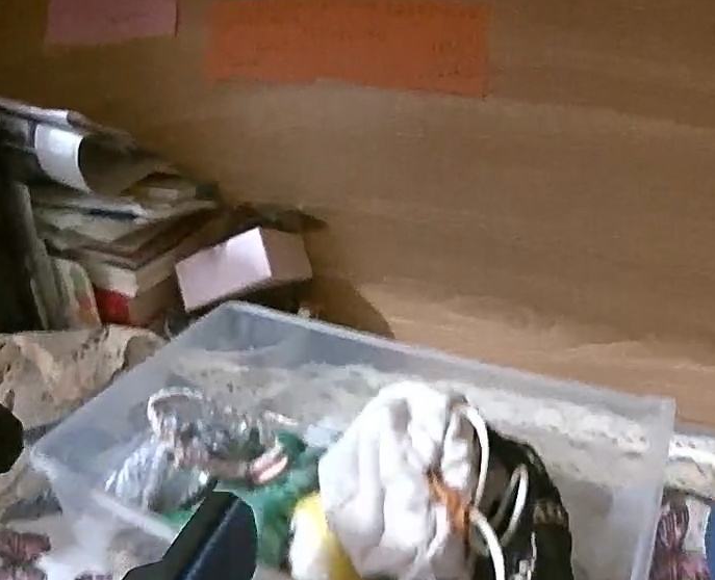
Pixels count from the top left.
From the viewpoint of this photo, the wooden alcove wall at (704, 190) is 14.1 in away.
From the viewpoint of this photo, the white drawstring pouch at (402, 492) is 8.3 in away.
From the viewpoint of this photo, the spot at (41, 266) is 16.0 in away.
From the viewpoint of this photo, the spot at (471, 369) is 12.2 in away.
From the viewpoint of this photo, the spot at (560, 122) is 15.0 in away.
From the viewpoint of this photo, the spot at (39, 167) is 15.4 in away.
